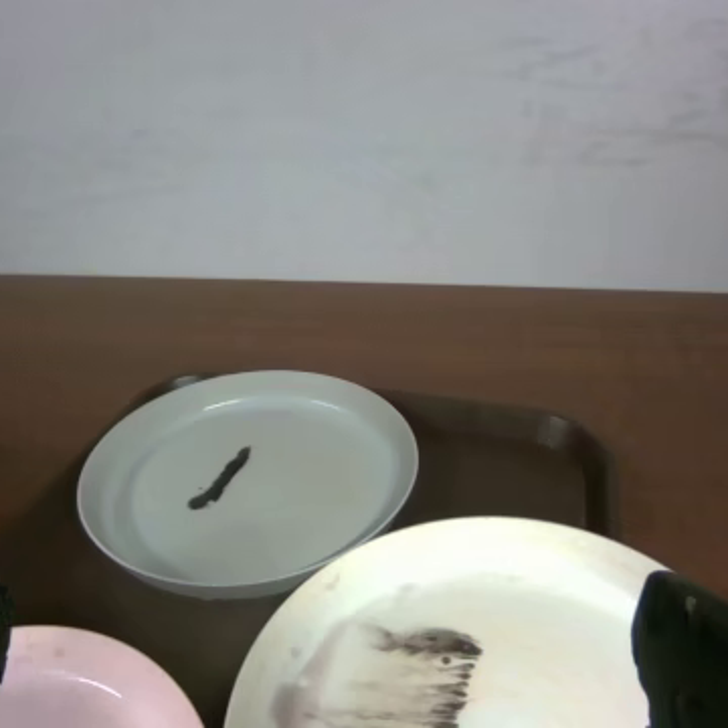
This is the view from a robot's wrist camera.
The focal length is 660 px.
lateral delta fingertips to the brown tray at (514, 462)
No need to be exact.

To line the gripper up with the brown tray at (514, 462), it needs to move 11cm right.

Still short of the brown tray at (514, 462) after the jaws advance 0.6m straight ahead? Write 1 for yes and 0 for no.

0

